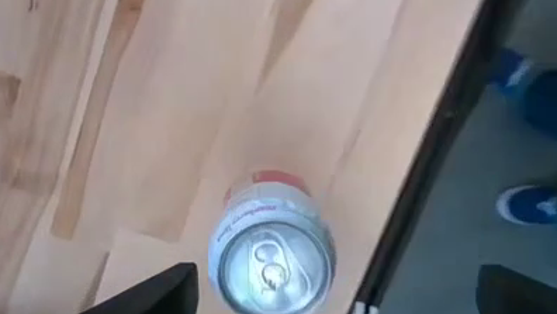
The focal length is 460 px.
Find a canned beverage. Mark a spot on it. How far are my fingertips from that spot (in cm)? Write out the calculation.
Where the fingertips would meet: pixel (343, 286), depth ≈ 11.0 cm
Canned beverage: pixel (272, 251), depth ≈ 21.4 cm
Ahead = object depth - fingertip depth = 21.4 - 11.0 = 10.4 cm
Right of the fingertips ≈ -2.4 cm
Down from the fingertips ≈ 0.2 cm
Total distance = √(ahead² + right² + down²) = √(10.4² + (-2.4)² + 0.2²) = 10.7 cm
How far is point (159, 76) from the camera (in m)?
0.31
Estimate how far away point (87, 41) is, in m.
0.30
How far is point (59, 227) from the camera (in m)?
0.33
